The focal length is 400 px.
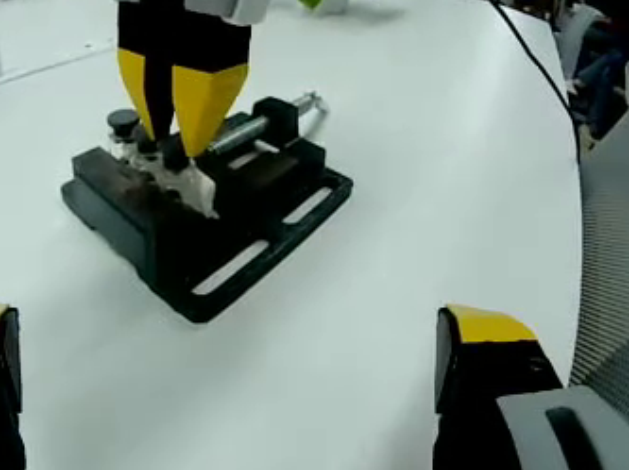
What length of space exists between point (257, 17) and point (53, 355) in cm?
17.1

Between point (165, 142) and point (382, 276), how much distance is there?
14.1 centimetres

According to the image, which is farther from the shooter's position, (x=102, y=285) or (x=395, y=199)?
(x=395, y=199)

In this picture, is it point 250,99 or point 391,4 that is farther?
point 391,4

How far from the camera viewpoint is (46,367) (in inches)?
5.75

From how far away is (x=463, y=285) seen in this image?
23.5 cm

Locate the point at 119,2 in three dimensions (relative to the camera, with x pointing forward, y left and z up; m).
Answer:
(0.136, 0.082, 0.099)

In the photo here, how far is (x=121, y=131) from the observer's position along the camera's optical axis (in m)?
0.19

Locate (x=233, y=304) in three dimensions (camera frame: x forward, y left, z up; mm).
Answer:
(199, 40, -36)

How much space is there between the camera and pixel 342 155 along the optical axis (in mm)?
323

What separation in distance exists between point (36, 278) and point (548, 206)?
384 millimetres

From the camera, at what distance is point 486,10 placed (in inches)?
48.10

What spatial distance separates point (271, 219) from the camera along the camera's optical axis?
24.0cm

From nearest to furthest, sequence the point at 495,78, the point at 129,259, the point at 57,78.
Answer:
the point at 129,259 → the point at 57,78 → the point at 495,78

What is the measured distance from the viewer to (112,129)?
0.617 ft

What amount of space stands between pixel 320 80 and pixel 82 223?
1.075ft

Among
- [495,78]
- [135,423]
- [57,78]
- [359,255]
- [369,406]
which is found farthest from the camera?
[495,78]

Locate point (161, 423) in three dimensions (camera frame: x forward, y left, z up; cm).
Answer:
(14.5, 5.7, -8.2)

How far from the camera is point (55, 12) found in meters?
0.59

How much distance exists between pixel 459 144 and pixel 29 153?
0.39 meters

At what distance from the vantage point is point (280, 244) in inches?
9.01

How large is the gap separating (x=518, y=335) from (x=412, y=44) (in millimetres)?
657

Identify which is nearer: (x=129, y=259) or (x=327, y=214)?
(x=129, y=259)
